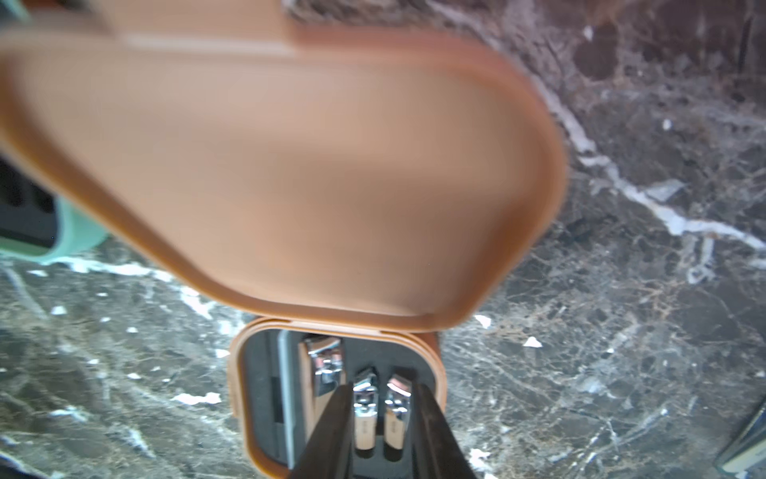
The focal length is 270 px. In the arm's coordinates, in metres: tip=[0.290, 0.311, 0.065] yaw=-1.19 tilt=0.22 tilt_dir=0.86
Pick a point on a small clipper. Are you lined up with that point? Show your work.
Small clipper: at (365, 384)
Going straight down, the gripper lands at: (388, 344)
Error right in the picture ≈ -0.011 m
Error up in the picture ≈ -0.025 m
Picture right, in the arm's axes = (cos(yaw), sin(yaw)) = (cos(-1.19), sin(-1.19)) = (0.372, -0.928)
Picture up, in the arm's axes = (-sin(yaw), cos(yaw)) = (0.928, 0.372)
Move = error right * picture right + error up * picture up = -0.011 * (0.372, -0.928) + (-0.025) * (0.928, 0.372) = (-0.027, 0.001) m
New position = tip + move = (0.290, 0.311) + (-0.027, 0.001) = (0.263, 0.312) m
Distance to move = sqrt((-0.027)^2 + 0.001^2) = 0.027 m
Lined up (within 0.02 m)? 0.027 >= 0.02, so no
